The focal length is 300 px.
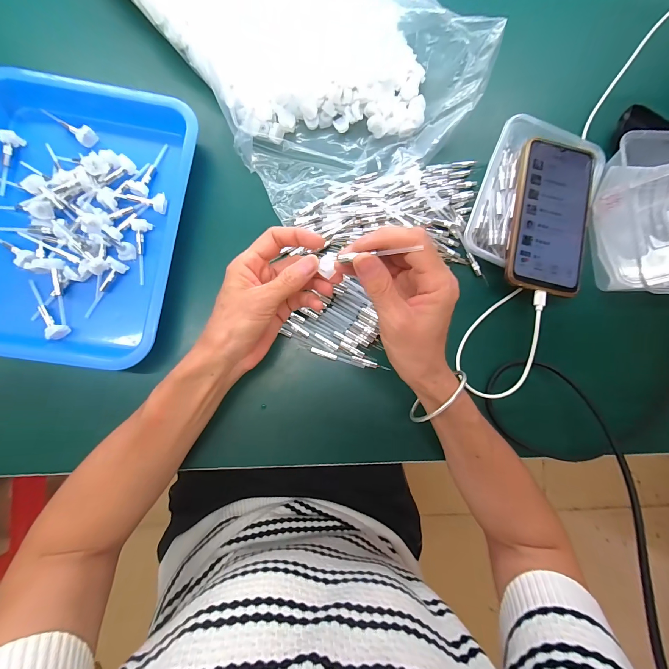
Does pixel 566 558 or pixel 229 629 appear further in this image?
pixel 566 558

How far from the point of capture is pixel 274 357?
32.0cm

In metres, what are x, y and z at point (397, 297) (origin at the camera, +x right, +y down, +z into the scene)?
(0.046, -0.027, 0.219)

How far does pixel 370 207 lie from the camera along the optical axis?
0.328m

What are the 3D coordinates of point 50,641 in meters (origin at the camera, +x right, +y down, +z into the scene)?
(-0.173, 0.188, 0.184)

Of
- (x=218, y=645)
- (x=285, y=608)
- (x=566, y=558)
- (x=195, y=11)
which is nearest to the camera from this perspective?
(x=218, y=645)

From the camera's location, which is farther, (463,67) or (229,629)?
(463,67)

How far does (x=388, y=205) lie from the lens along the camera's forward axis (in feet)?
1.087

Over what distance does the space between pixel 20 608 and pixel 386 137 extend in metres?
0.519

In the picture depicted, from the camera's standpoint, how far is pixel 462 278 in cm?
34.8

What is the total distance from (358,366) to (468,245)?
17.6 centimetres

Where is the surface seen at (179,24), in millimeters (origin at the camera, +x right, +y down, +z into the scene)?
(-164, -329, 319)

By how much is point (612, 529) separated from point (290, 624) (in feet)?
4.691

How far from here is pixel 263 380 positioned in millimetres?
317

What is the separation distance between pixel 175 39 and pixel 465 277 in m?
0.408

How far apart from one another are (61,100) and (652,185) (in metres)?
0.685

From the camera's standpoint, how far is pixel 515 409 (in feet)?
1.088

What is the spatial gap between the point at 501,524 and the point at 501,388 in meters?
0.131

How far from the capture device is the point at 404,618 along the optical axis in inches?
9.47

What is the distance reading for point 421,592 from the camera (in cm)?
29.6

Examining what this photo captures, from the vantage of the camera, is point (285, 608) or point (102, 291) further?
point (102, 291)

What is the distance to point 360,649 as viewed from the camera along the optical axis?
21.5cm

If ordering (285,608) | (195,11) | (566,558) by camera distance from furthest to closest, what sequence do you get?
(195,11) → (566,558) → (285,608)
